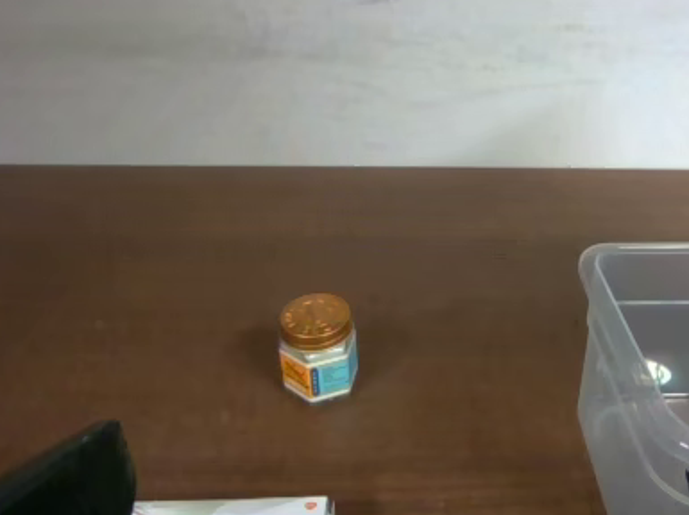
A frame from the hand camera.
Operator: Hey, how wide's the small gold-lidded jar?
1: 2.2 centimeters 2: 1.1 centimeters 3: 4.2 centimeters
Robot: 3
Operator: how long the small gold-lidded jar in real life
1: 9.5 centimeters 2: 14.7 centimeters 3: 22.8 centimeters 4: 6.1 centimeters
Robot: 4
